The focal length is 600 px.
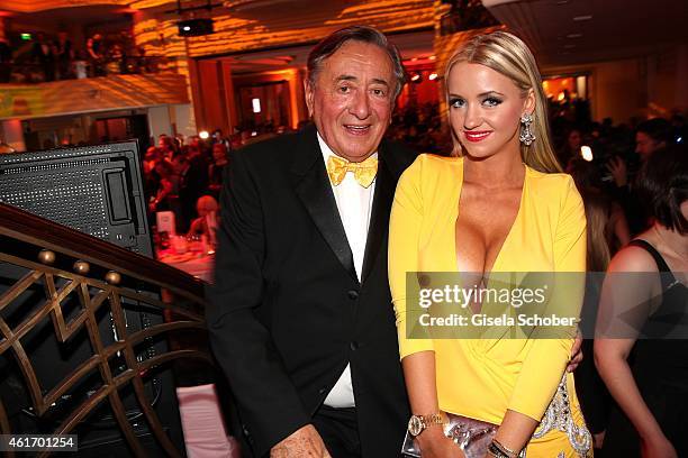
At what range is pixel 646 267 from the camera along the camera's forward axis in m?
2.33

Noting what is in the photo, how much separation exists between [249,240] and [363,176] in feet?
1.35

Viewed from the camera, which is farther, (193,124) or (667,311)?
(193,124)

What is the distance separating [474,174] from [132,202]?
1207 mm

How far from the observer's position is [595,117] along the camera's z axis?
22453mm

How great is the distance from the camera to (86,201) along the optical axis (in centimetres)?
212

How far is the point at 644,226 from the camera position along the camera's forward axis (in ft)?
15.2

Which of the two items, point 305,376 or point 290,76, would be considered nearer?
point 305,376

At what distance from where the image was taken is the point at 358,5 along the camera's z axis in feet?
51.4

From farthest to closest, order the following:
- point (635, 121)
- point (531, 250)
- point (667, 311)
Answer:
1. point (635, 121)
2. point (667, 311)
3. point (531, 250)

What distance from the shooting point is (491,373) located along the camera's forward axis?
5.09ft

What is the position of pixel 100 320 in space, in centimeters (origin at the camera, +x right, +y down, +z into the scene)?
(-87, 33, 214)

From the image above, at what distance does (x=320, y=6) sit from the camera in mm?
15750

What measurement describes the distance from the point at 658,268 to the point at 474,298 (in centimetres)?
114

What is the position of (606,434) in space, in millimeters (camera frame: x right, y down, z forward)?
(1122, 882, 2574)

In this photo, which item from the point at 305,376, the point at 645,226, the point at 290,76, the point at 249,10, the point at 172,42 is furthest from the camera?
the point at 290,76

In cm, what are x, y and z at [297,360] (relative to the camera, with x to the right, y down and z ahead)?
(-14, 40, 184)

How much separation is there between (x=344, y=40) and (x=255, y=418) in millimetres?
1139

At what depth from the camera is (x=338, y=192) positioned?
1907mm

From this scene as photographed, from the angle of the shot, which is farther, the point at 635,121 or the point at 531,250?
the point at 635,121

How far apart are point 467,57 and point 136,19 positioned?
18735mm

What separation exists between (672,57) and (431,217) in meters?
17.3

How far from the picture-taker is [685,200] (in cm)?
240
